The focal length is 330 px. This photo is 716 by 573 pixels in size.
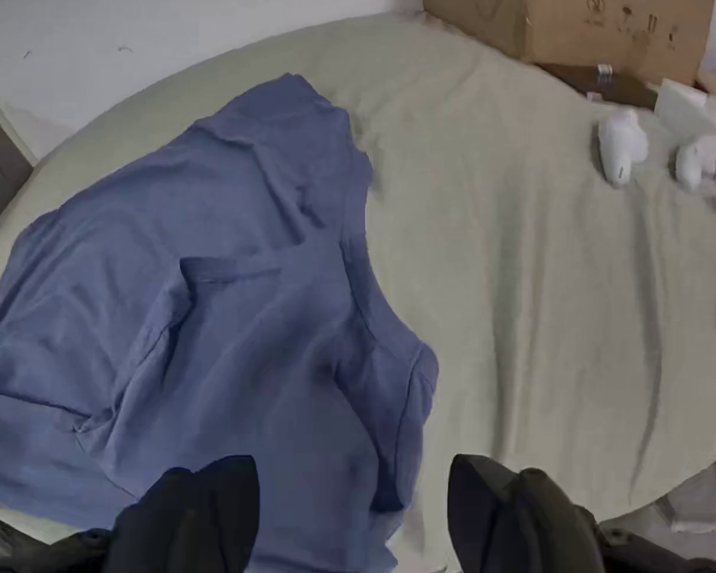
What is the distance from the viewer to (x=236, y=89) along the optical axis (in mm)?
524

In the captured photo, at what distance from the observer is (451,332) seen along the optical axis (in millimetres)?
198

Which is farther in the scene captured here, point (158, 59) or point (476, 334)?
point (158, 59)

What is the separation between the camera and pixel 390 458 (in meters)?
0.15

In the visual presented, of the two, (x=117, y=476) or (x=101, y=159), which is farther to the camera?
(x=101, y=159)

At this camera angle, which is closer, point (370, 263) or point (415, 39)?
point (370, 263)

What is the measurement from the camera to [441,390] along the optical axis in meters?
0.18

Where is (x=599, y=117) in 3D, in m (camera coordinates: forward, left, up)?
(0.337, -0.321, 0.236)

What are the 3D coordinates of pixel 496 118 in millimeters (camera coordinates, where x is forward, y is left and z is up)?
(336, -159, 196)

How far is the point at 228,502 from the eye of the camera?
7.6 cm

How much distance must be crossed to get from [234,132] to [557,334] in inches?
14.65

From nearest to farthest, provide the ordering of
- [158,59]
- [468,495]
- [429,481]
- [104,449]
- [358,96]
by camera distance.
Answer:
[468,495] < [429,481] < [104,449] < [358,96] < [158,59]

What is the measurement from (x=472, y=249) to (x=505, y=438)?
0.13 metres

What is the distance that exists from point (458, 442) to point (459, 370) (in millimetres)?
42

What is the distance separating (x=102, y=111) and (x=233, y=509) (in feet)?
4.37

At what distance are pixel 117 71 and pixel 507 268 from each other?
125.3 centimetres

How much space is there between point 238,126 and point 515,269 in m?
0.33

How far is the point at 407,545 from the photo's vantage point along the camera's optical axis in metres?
0.14

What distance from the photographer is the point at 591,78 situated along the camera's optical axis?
0.41m

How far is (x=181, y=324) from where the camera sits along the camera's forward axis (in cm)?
22.4

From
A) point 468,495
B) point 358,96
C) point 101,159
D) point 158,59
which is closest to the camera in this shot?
point 468,495

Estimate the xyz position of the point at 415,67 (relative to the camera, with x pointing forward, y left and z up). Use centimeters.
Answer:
(45.3, -9.0, 34.6)

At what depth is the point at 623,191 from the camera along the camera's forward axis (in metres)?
0.26
